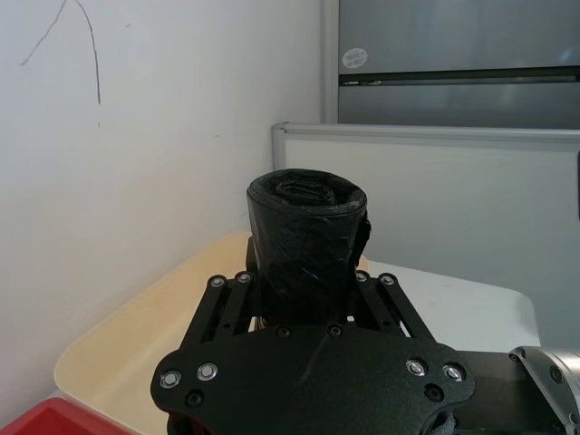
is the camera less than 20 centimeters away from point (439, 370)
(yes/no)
Yes.
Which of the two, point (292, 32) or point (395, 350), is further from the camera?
I'd go with point (292, 32).
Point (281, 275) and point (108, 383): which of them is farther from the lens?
Point (108, 383) is farther.
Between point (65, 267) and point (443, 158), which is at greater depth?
The farther one is point (443, 158).
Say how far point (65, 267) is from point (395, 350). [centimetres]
Looks like 43.0 centimeters.
